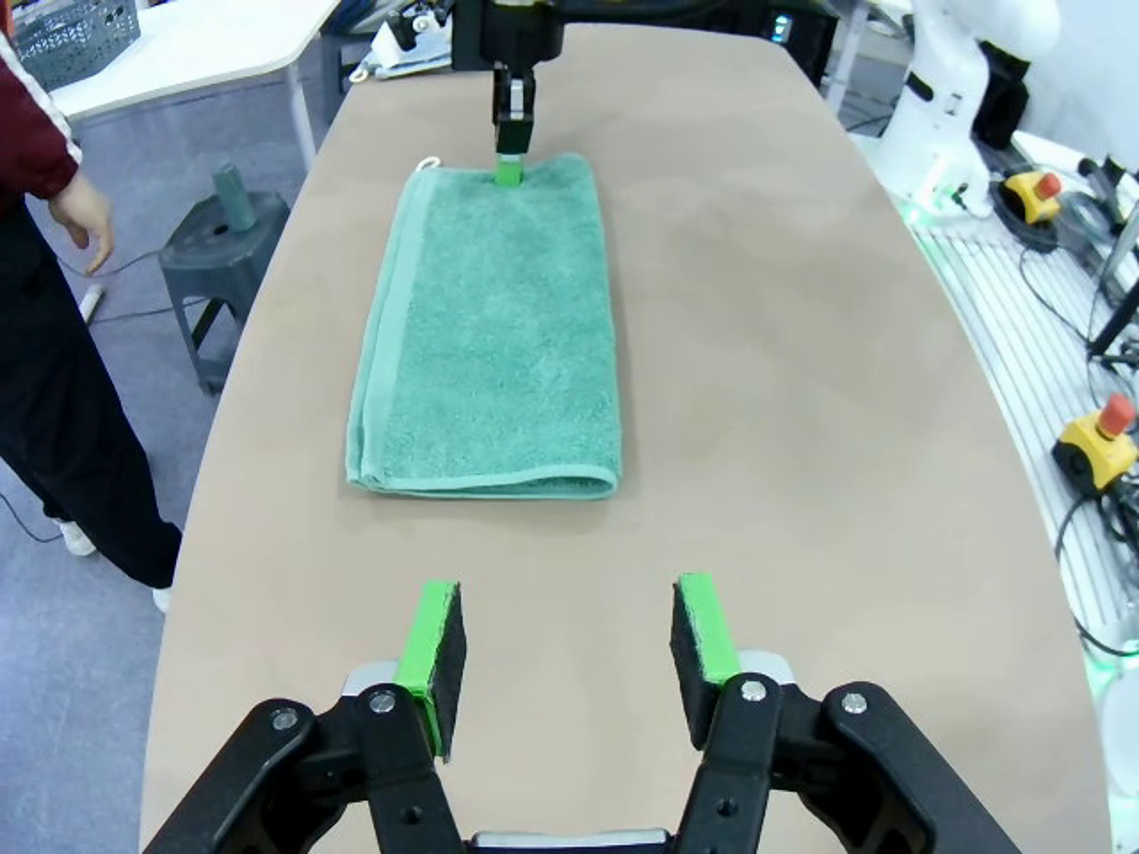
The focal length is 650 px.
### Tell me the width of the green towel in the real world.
17.7 centimetres

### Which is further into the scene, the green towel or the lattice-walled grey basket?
the lattice-walled grey basket

